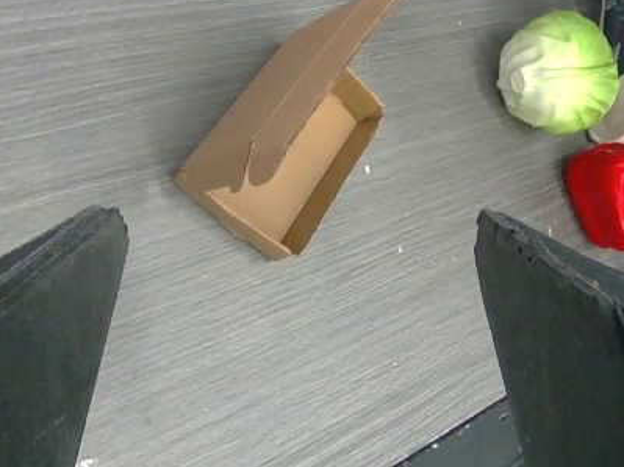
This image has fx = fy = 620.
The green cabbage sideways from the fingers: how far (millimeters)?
194 millimeters to the right.
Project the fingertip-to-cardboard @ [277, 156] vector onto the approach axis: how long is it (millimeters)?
88 millimeters.
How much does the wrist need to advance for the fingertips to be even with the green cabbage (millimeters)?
254 millimeters.
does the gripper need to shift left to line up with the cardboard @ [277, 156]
Yes.
